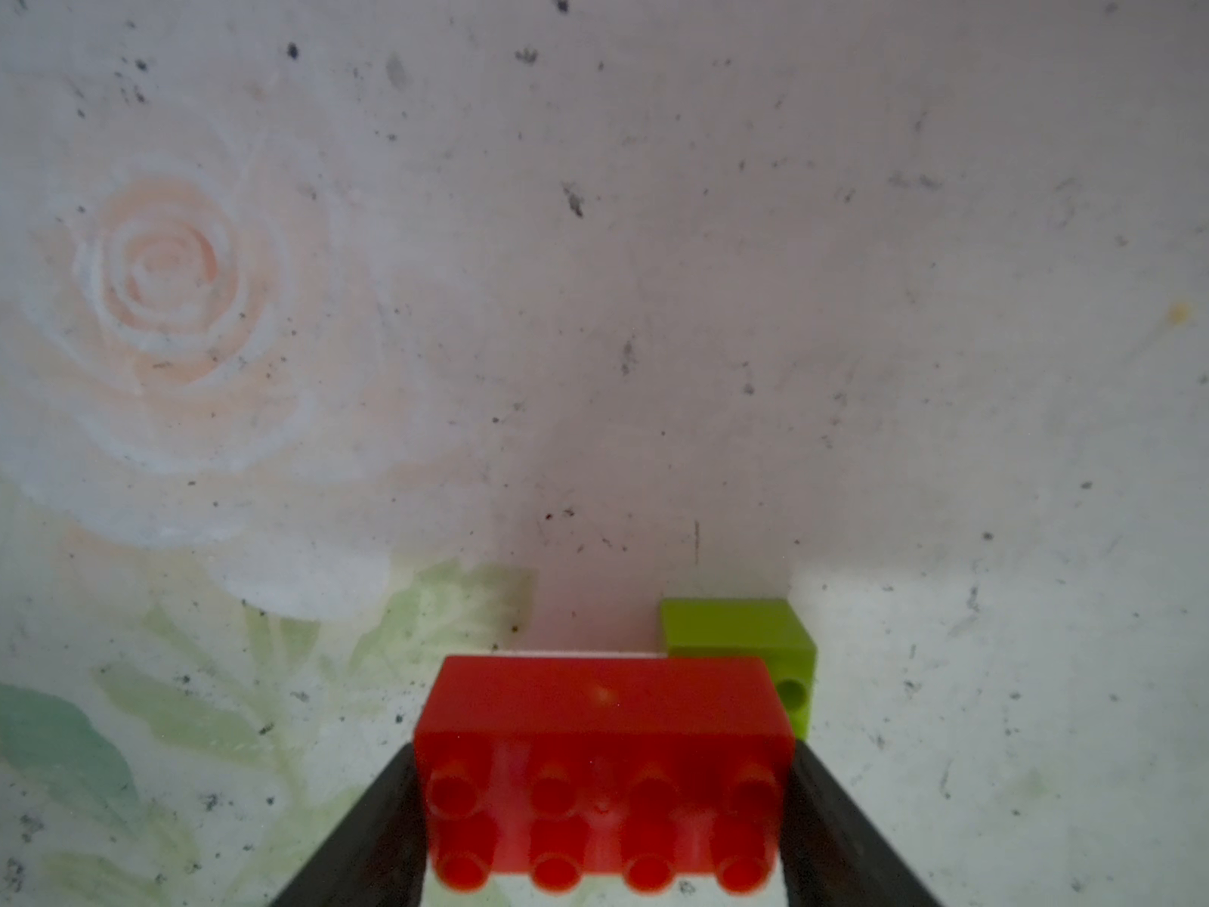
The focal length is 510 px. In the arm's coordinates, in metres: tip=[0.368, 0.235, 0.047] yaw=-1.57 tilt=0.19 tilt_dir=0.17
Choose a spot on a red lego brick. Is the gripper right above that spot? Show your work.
Red lego brick: at (604, 730)
Spot straight below the gripper: (608, 763)
Gap right in the image: about 0.000 m
Gap up in the image: about 0.015 m
Image right, in the arm's axes = (cos(yaw), sin(yaw)) = (cos(-1.57), sin(-1.57)) = (0.001, -1.000)
Image up, in the arm's axes = (-sin(yaw), cos(yaw)) = (1.000, 0.001)
Move = gap right * image right + gap up * image up = 0.000 * (0.001, -1.000) + 0.015 * (1.000, 0.001) = (0.015, 0.000) m
Target = tip + move = (0.368, 0.235) + (0.015, 0.000) = (0.383, 0.235) m
Distance to move = sqrt(0.015^2 + 0.000^2) = 0.015 m
Lined up (within 0.02 m)? 0.015 < 0.02, so yes
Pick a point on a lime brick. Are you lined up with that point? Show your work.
Lime brick: at (736, 636)
Spot straight below the gripper: (608, 763)
Gap right in the image: about 0.028 m
Gap up in the image: about 0.012 m
Image right, in the arm's axes = (cos(yaw), sin(yaw)) = (cos(-1.57), sin(-1.57)) = (0.001, -1.000)
Image up, in the arm's axes = (-sin(yaw), cos(yaw)) = (1.000, 0.001)
Move = gap right * image right + gap up * image up = 0.028 * (0.001, -1.000) + 0.012 * (1.000, 0.001) = (0.012, -0.028) m
Target = tip + move = (0.368, 0.235) + (0.012, -0.028) = (0.380, 0.207) m
Distance to move = sqrt(0.012^2 + (-0.028)^2) = 0.030 m
Lined up (within 0.02 m)? 0.030 >= 0.02, so no
